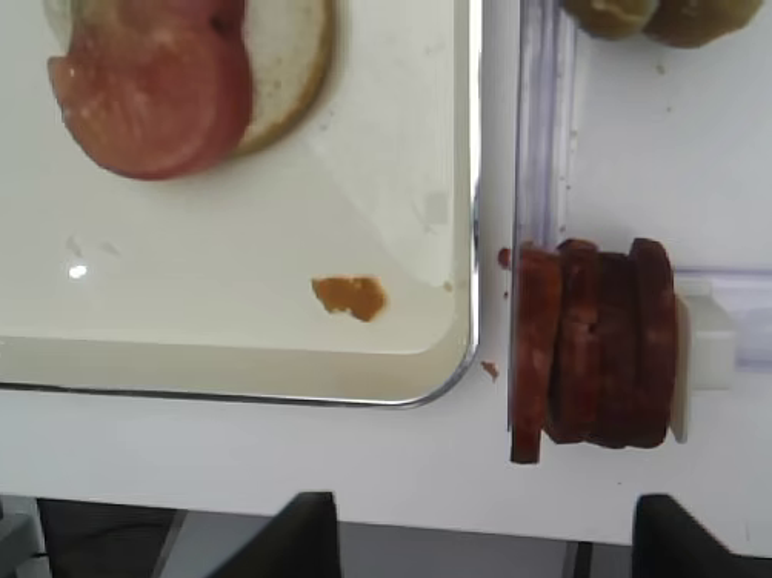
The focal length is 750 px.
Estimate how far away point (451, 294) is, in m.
0.258
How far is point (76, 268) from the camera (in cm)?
27.0
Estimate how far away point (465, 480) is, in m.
0.284
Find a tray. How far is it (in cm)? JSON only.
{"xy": [166, 288], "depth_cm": 26.9}
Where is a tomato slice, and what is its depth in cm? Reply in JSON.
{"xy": [153, 88], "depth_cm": 22.3}
